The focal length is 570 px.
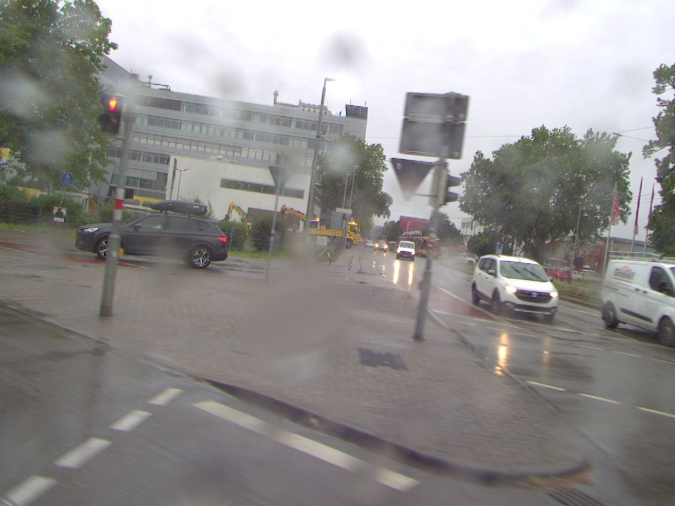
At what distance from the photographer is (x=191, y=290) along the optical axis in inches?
511

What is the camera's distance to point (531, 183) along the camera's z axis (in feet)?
255

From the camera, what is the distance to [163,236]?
1847cm

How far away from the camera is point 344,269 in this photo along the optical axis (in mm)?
30003

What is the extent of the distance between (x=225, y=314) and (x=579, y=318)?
12197 mm

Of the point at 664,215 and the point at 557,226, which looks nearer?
the point at 664,215

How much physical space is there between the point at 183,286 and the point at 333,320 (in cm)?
432

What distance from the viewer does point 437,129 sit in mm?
10343

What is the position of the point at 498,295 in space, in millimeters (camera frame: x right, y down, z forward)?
(4605, 1185, 15993)

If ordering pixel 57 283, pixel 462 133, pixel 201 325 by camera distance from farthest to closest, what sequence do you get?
pixel 57 283
pixel 462 133
pixel 201 325

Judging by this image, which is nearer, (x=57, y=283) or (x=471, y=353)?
(x=471, y=353)

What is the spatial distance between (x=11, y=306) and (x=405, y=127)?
704 centimetres

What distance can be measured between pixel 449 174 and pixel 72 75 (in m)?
30.3

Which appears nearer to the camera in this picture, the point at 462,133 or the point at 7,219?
the point at 462,133

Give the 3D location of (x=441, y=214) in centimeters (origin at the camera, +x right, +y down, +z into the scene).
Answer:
(189, -68, 1015)

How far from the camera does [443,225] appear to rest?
10.2m

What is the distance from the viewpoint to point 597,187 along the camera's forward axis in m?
77.4

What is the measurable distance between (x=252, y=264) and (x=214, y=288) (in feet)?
37.3

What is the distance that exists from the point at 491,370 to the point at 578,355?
9.96ft

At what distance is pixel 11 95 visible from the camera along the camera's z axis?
3162 centimetres

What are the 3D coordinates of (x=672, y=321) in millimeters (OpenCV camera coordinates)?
(8003, 1583, 13080)

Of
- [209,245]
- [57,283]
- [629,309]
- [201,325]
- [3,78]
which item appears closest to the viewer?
[201,325]

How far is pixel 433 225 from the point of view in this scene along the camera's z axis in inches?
402
